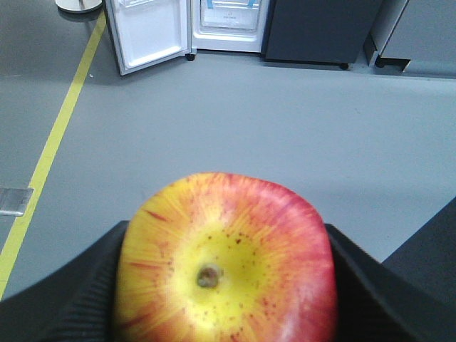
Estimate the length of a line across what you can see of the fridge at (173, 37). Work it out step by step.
Physical size ≈ 75.3 cm
Edge pixels: (111, 37), (262, 37)
Size in the image = 262 - 111 = 151 px
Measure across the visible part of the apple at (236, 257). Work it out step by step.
Physical size ≈ 5.9 cm
Edge pixels: (120, 257), (331, 257)
Size in the image = 331 - 120 = 211 px
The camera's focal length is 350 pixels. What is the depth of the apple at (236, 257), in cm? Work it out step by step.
Distance from the camera = focal length · physical size / size in the image = 350 · 5.9 / 211 = 9.8 cm
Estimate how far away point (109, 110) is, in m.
1.58
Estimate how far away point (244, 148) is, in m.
1.50
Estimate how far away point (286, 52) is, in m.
1.79
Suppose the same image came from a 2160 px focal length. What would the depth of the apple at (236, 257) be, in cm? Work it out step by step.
Distance from the camera = focal length · physical size / size in the image = 2160 · 5.9 / 211 = 60.4 cm
